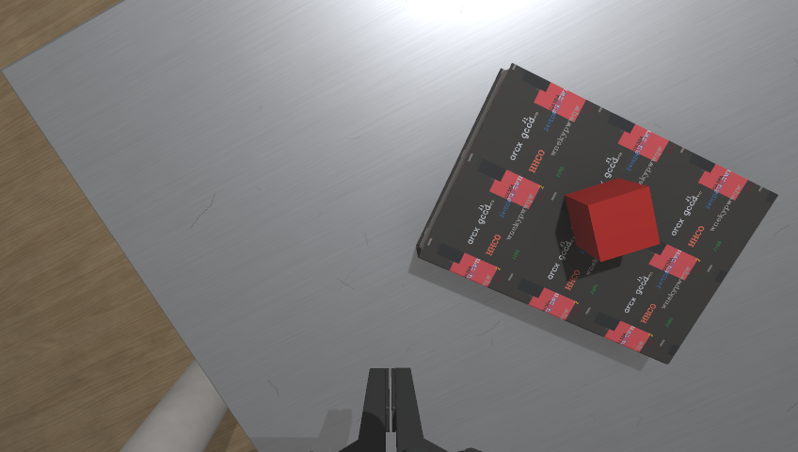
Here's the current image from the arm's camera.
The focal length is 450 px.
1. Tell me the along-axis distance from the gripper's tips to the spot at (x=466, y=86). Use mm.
159 mm
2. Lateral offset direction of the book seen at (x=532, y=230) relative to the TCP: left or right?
right
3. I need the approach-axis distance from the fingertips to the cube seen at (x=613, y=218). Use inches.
3.7 in
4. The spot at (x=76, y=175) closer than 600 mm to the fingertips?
yes
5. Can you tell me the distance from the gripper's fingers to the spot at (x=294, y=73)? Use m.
0.210 m
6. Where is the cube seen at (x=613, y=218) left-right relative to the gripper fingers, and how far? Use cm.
right by 12.6 cm
